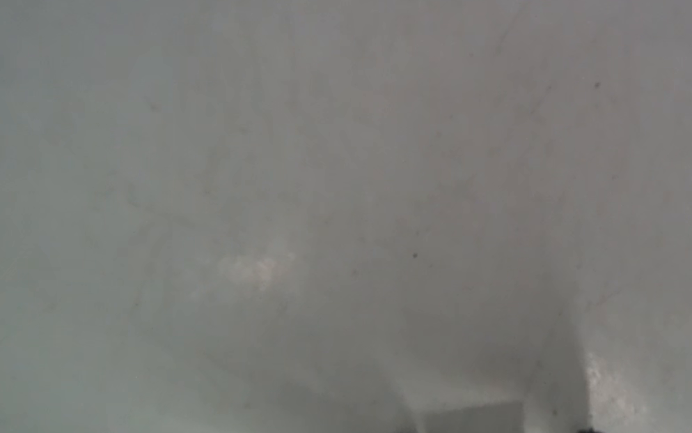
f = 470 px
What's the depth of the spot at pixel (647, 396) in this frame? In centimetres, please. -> About 8.6 cm
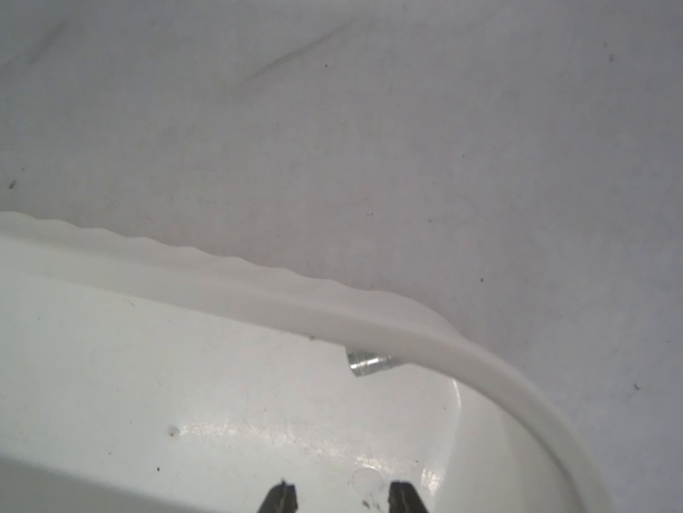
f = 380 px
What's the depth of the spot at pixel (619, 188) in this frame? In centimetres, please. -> About 11.3 cm
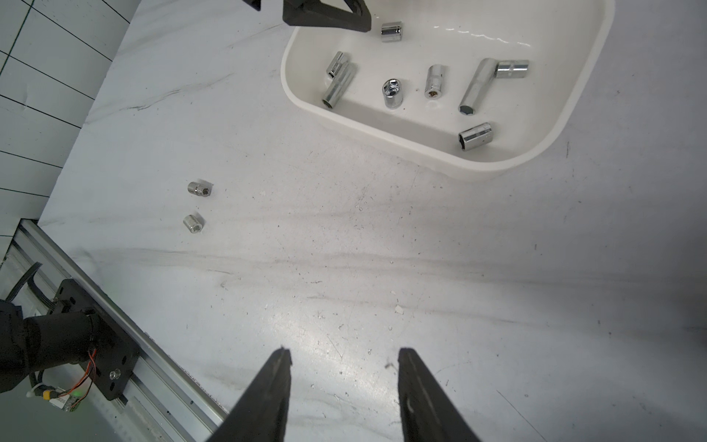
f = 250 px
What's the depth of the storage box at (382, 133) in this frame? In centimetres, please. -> About 20.2 cm
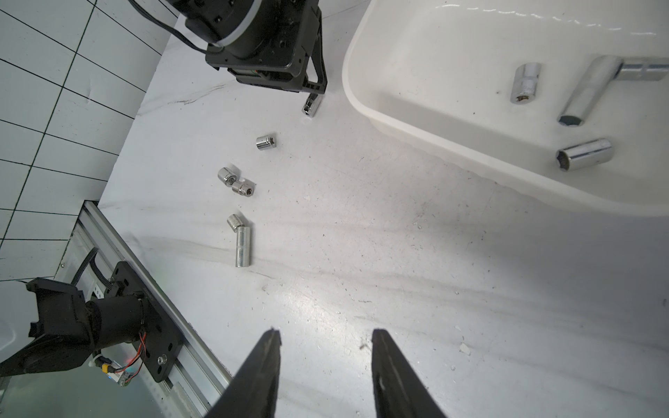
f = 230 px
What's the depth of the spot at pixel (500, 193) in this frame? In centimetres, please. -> About 20.5 cm
